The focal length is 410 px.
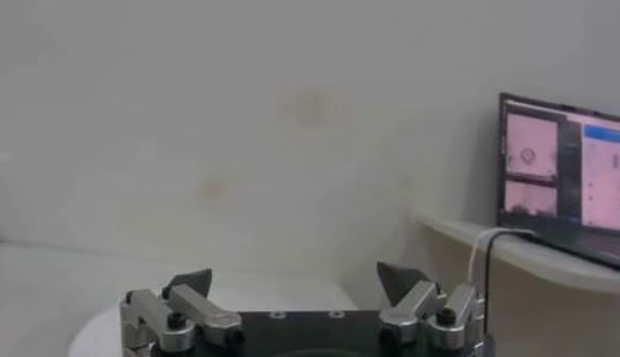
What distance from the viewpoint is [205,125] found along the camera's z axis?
2.377 ft

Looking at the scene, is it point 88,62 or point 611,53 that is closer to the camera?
point 88,62

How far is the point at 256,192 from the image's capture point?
75.5 centimetres

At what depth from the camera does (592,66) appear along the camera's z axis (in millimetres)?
885

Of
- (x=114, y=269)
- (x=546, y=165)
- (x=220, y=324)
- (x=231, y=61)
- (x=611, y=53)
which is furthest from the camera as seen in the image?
(x=611, y=53)

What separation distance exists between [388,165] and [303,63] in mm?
254

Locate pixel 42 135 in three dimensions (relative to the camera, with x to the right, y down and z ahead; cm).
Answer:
(-46.4, -7.4, 67.0)

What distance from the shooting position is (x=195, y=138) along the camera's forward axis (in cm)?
72.3

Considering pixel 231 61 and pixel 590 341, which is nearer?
pixel 231 61

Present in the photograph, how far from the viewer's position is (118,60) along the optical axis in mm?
686

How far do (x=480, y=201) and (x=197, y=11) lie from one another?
66.0 centimetres

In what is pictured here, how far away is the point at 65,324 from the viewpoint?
17.73 inches

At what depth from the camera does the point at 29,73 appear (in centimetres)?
66.1

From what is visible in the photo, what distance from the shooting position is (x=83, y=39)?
67.4 cm

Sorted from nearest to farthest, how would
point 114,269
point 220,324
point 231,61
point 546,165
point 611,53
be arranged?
point 220,324 → point 114,269 → point 231,61 → point 546,165 → point 611,53

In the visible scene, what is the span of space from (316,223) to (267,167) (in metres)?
0.144

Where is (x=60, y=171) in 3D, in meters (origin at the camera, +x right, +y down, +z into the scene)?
(-0.437, -0.012, 0.678)

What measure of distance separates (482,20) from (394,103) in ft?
0.795

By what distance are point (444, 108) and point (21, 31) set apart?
78.1 cm

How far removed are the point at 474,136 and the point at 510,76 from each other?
0.142 meters

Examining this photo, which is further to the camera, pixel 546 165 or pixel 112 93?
pixel 546 165

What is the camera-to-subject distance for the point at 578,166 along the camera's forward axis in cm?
82.3

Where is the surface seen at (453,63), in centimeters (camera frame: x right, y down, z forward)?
(27.7, -22.4, 81.9)
